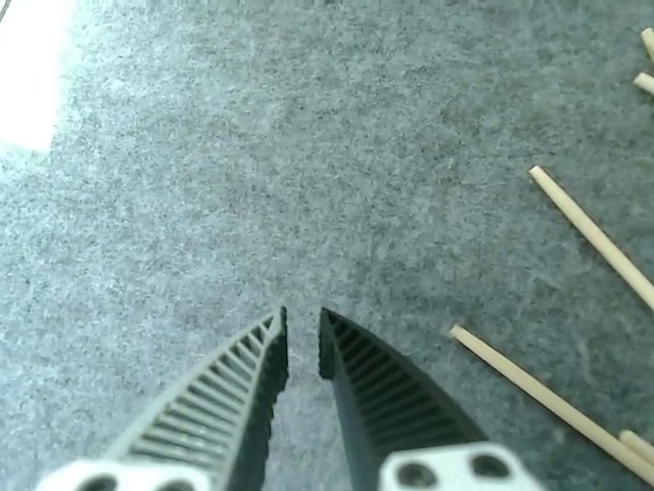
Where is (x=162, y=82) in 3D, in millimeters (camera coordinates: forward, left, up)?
(225, 78, 79)

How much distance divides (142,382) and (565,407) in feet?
0.533

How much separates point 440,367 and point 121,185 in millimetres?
162

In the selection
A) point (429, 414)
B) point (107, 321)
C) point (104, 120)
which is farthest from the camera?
point (104, 120)

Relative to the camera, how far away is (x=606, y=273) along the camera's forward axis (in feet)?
0.581

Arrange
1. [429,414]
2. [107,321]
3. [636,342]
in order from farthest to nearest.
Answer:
[107,321]
[636,342]
[429,414]

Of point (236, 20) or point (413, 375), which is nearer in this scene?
point (413, 375)

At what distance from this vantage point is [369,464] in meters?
0.077

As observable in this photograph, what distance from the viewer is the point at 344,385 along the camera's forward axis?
0.100 metres

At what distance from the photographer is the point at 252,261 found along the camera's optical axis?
0.647 feet

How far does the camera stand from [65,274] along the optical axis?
8.16 inches

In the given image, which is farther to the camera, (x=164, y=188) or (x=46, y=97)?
(x=46, y=97)

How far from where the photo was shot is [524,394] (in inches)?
6.73

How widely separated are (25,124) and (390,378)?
227 mm

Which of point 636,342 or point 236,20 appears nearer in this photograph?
point 636,342

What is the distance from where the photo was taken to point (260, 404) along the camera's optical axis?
0.323 ft

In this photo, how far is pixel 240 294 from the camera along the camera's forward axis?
19.5cm

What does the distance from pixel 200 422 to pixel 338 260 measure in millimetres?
111

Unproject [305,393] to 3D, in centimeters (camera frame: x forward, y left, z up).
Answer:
(18.1, 0.8, -5.8)

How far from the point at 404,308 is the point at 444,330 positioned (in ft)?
0.057

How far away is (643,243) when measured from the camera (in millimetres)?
178

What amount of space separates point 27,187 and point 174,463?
0.639 feet

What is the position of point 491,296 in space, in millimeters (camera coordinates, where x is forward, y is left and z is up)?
(181, -65, -20)
